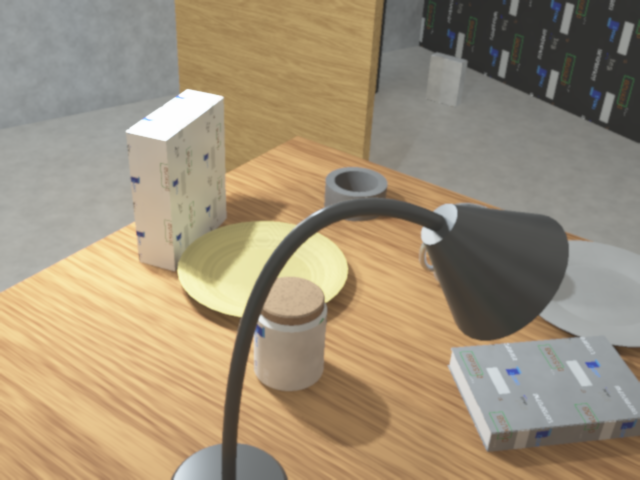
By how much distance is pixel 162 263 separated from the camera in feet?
3.714

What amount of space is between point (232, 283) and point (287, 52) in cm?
166.2

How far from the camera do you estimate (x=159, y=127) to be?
3.432 ft

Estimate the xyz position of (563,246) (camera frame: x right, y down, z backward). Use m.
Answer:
(0.204, 0.005, -0.638)

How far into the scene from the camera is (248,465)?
0.810m

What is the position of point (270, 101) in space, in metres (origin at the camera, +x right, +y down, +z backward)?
(-0.179, -0.501, -2.753)

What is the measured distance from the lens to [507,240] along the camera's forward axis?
627 millimetres

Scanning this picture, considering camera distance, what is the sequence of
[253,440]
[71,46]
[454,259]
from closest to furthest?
[454,259] < [253,440] < [71,46]

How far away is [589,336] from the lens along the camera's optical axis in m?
1.027

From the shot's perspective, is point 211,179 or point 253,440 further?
point 211,179

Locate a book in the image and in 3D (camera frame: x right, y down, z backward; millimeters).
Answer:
(547, 392), at (272, 182, -908)

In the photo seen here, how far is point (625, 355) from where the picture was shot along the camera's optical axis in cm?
101.8

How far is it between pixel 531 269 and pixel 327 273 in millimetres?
528

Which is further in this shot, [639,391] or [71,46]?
[71,46]

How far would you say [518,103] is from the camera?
385.1 cm

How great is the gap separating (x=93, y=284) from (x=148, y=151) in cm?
21.5

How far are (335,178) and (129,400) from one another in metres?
0.559

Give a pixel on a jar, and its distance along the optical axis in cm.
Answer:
[291,335], 87.7 cm

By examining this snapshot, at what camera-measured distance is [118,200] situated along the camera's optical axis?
2857 mm
